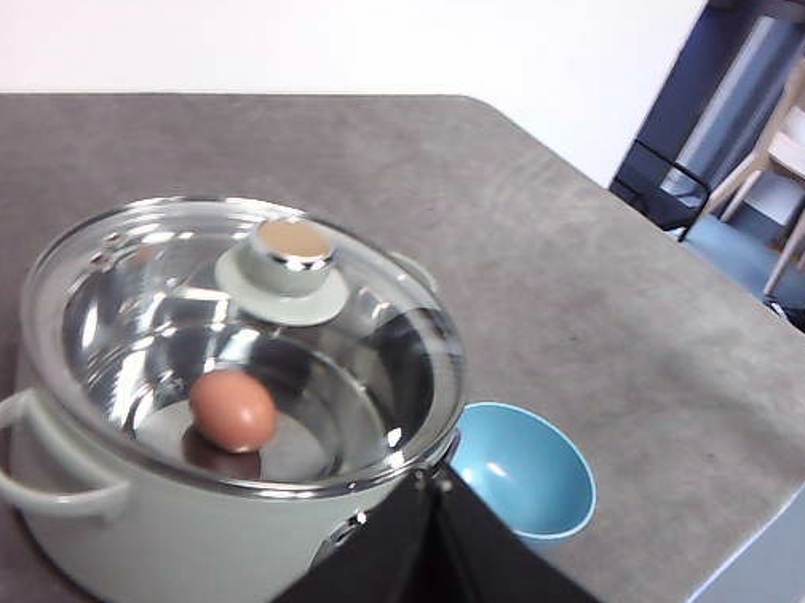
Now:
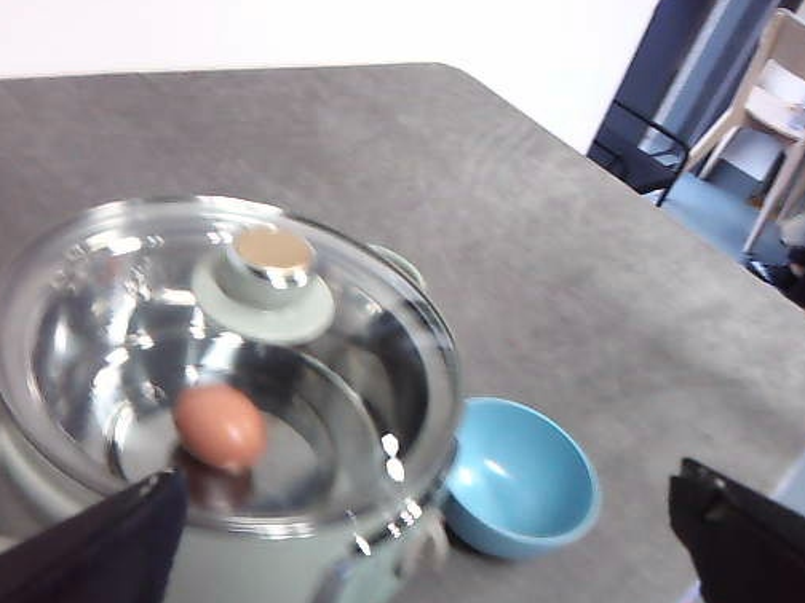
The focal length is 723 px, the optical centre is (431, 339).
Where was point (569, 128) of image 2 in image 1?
[590, 163]
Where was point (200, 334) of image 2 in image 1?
[220, 327]
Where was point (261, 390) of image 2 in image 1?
[273, 383]
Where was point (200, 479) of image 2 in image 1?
[213, 456]
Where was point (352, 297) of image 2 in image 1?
[365, 296]
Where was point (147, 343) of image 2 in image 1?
[171, 334]
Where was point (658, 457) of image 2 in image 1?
[660, 471]
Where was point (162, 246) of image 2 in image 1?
[190, 240]
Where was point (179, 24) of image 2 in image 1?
[217, 49]
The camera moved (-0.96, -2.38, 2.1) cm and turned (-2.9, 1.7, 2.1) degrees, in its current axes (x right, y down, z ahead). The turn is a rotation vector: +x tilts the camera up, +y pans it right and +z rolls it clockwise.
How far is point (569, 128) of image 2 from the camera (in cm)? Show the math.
Same point in image 1: (590, 163)
Lens distortion: small
With the camera's turn undone = (590, 163) rotated by (2.9, -1.7, -2.1) degrees = (562, 120)
Shift in y = 120 − 128 = -8 px, too small to triangulate
Estimated depth ≈ 164.8 cm
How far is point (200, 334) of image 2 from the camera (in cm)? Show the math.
Same point in image 1: (220, 327)
Lens distortion: small
With the camera's turn undone = (220, 327) rotated by (2.9, -1.7, -2.1) degrees = (195, 298)
Shift in y = 298 − 334 = -36 px
Pixels from centre = 298 − 339 = -41 px
Depth = (focal length × move down − pixels from centre × move ahead) ÷ shift = (723 × (-2.38) − (-41) × 2.1) ÷ (-36) = (-1720.74 − (-86.1)) ÷ (-36) = -1634.64 ÷ (-36) = 45.4 cm
